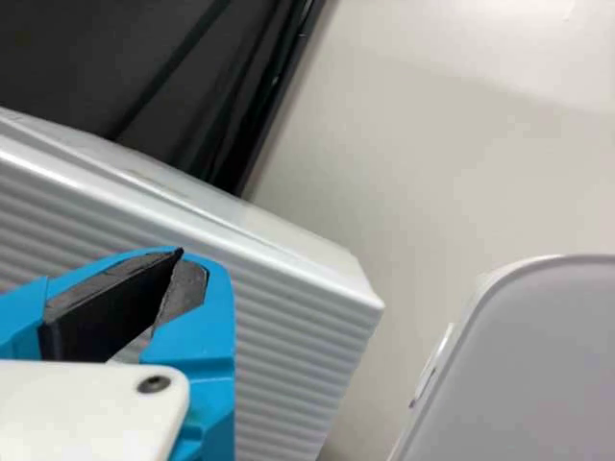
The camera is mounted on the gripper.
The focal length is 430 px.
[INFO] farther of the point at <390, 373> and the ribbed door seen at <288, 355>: The point at <390, 373>
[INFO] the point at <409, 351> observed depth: 768 mm
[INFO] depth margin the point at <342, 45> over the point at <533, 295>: 741 mm
